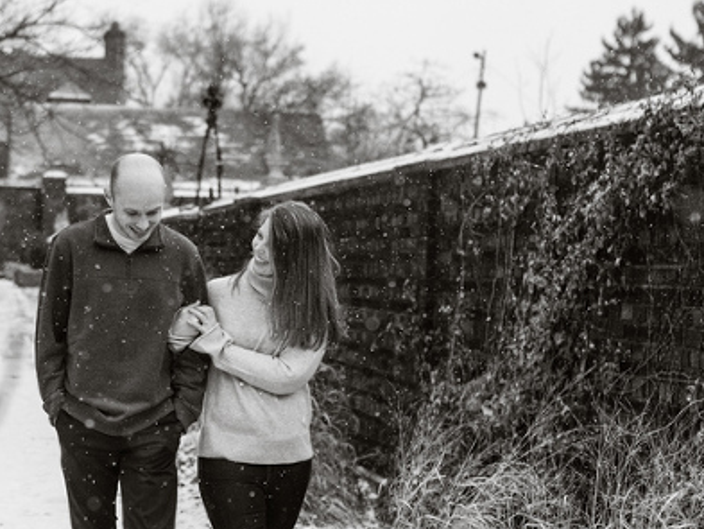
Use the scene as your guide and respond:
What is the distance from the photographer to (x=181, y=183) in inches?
2107

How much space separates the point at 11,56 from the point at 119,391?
13.0m

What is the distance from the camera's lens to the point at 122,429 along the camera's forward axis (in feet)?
13.5

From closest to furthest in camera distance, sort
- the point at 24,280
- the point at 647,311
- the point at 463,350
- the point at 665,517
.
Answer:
the point at 665,517
the point at 647,311
the point at 463,350
the point at 24,280

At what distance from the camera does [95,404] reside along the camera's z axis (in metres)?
4.10

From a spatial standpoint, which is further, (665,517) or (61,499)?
(61,499)

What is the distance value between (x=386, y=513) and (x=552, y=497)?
1.90m

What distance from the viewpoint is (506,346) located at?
19.0 ft

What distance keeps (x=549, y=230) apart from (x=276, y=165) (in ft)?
158

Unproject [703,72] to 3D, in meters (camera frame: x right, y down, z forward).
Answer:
(1.33, -0.73, 4.82)

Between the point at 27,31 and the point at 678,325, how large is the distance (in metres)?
13.2

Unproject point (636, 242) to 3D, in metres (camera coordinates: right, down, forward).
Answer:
(1.11, -0.08, 4.88)

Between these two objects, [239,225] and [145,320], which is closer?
[145,320]

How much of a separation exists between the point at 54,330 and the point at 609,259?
89.3 inches

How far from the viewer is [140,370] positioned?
13.6 feet

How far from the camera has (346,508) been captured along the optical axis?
6.67m

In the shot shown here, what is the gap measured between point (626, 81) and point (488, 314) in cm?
6417

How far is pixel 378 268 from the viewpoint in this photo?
309 inches

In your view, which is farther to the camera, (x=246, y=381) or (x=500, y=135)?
(x=500, y=135)

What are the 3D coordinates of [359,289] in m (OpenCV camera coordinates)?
(0.05, 0.17, 8.27)

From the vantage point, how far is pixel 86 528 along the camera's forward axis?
4.21 meters

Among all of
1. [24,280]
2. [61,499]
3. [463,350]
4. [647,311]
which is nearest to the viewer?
[647,311]

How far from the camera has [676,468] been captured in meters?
4.20
